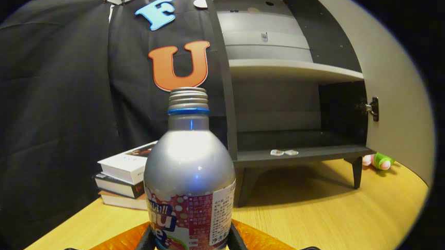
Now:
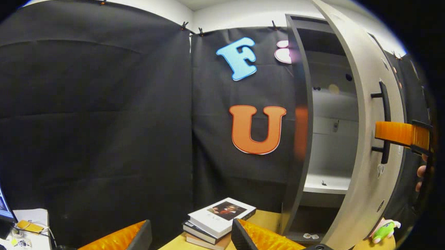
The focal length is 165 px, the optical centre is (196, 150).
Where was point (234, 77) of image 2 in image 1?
[152, 27]
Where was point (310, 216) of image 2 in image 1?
[271, 137]
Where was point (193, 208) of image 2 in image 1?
hidden
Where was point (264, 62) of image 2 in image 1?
[183, 11]
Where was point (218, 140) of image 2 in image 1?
[140, 87]
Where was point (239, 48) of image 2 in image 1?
[157, 5]
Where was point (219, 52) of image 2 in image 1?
[138, 12]
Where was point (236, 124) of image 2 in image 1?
[157, 65]
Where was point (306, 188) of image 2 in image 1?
[234, 63]
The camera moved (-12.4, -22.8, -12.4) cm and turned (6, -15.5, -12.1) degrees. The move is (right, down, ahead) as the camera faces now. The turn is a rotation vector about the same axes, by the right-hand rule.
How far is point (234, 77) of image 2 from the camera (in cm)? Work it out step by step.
Match in image 1: (152, 27)
Lens distortion: too large to triangulate
Depth ≈ 88.0 cm
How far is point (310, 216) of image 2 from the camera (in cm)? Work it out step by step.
Match in image 1: (271, 137)
Lens distortion: too large to triangulate
Depth ≈ 46.0 cm
